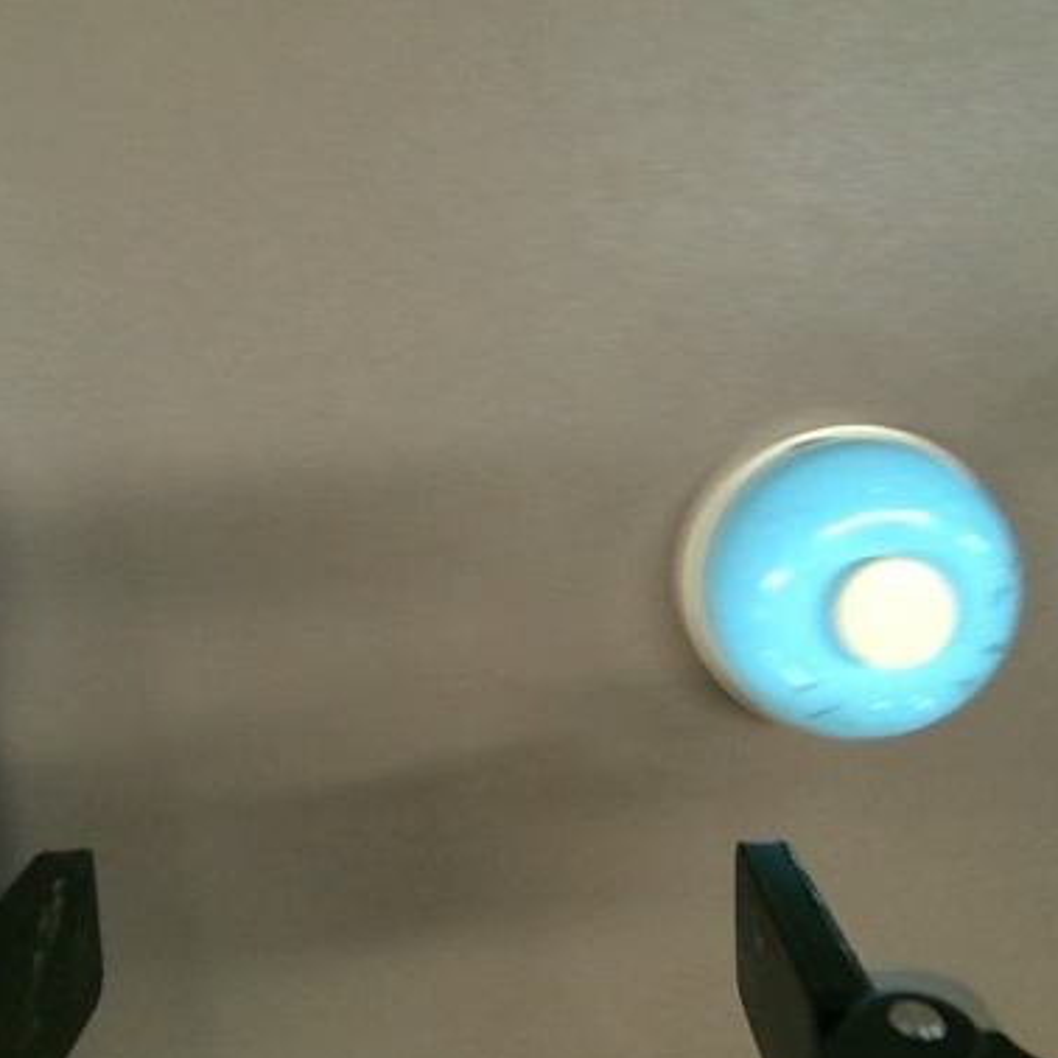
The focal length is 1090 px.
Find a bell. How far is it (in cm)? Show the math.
Location: (852, 583)
Endpoints: (702, 659), (997, 511)
Size in the image = √((997 − 702)² + (659 − 511)²) = 330 px
Real size ≈ 6.2 cm
Distance = focal length × real size ÷ size in the image = 1090 × 6.2 ÷ 330 = 20.5 cm
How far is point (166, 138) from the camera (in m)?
0.224
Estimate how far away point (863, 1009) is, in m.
0.108
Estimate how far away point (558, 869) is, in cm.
24.0
